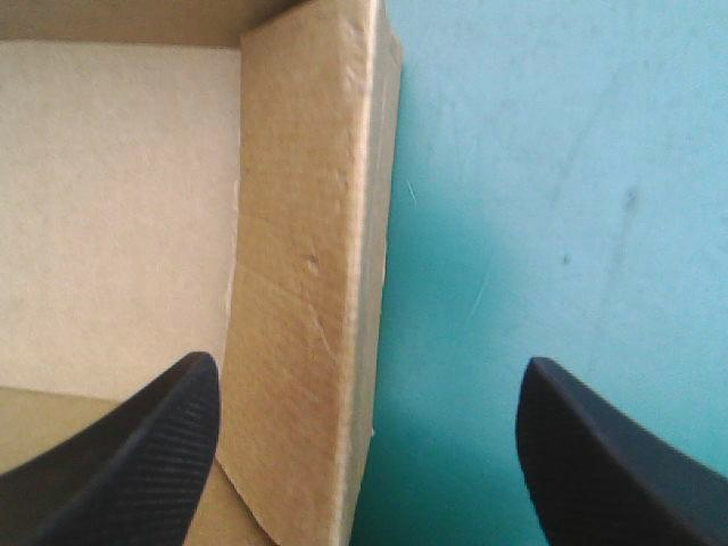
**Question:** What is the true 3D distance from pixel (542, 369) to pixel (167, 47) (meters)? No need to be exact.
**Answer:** 0.23 meters

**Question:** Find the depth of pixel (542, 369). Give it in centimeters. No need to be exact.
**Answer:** 11 centimeters

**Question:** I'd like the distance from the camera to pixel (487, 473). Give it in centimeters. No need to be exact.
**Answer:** 26 centimeters

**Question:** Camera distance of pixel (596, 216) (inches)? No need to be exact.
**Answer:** 10 inches

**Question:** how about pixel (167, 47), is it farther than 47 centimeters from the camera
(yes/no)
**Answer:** No

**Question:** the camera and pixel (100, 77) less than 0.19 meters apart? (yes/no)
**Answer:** No

